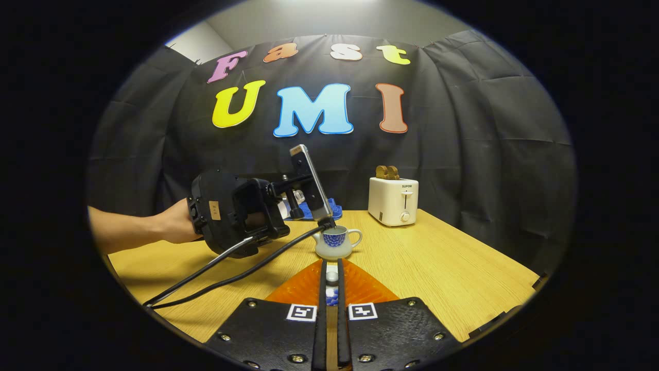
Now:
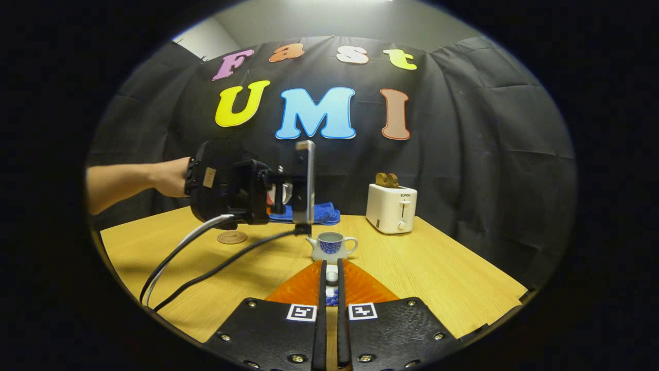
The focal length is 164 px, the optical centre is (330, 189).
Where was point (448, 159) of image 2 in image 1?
[447, 151]
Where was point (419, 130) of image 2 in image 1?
[416, 123]
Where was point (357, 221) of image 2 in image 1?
[359, 215]
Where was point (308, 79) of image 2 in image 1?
[303, 77]
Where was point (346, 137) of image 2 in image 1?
[344, 132]
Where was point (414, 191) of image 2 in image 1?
[415, 182]
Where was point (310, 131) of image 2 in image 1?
[308, 127]
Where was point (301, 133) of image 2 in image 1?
[299, 130]
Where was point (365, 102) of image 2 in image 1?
[361, 97]
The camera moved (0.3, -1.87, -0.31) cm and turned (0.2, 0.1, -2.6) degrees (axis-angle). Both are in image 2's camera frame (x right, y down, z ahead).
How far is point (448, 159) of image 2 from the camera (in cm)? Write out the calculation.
In image 1: (447, 151)
Lens distortion: too large to triangulate
Depth by eye: about 62.6 cm
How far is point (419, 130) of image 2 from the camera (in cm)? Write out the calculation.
In image 1: (416, 123)
Lens distortion: too large to triangulate
Depth by eye: about 68.6 cm
